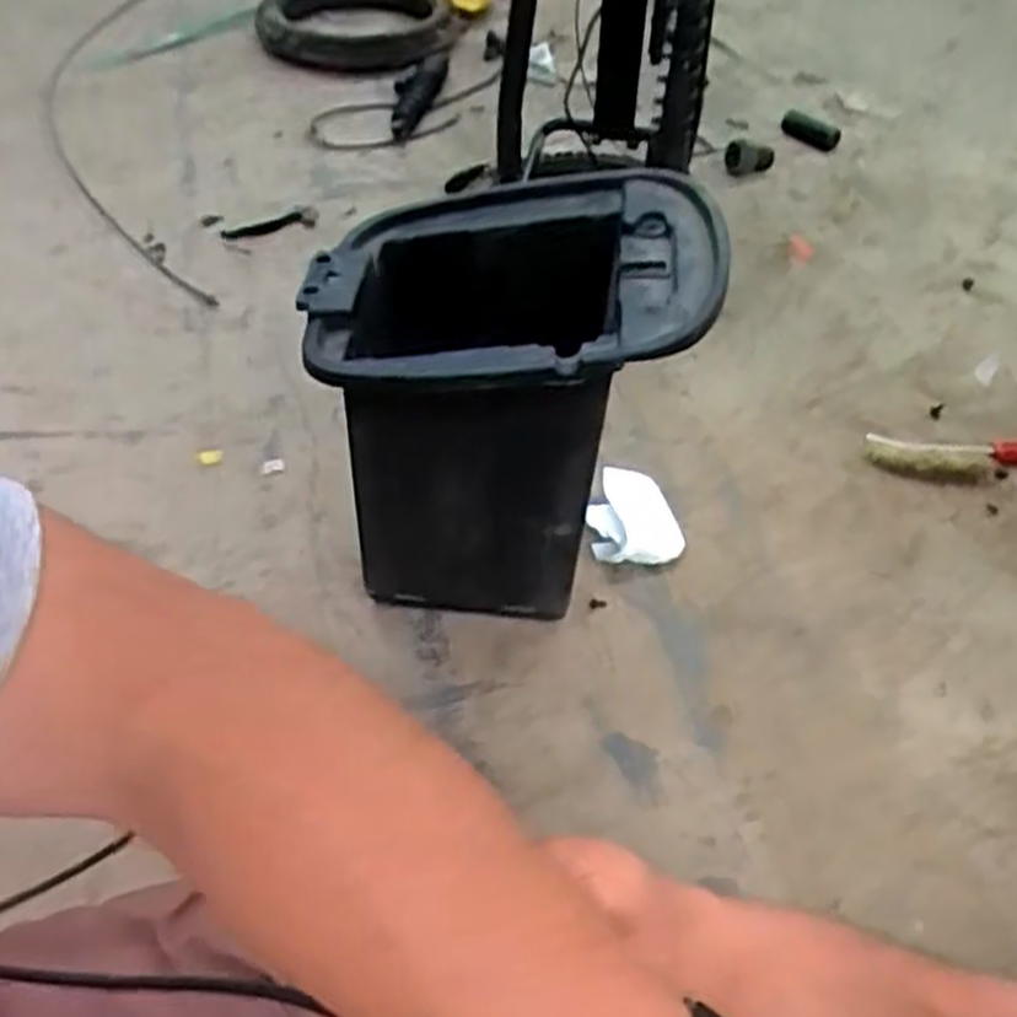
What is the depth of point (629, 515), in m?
0.958
